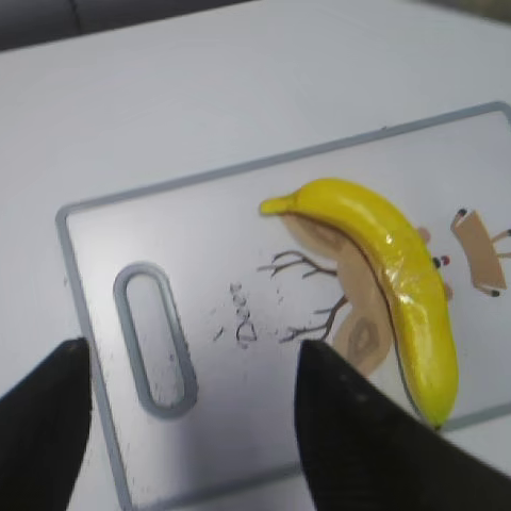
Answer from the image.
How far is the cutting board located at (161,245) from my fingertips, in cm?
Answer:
26.3 cm
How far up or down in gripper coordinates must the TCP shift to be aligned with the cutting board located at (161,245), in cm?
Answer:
down by 6.4 cm
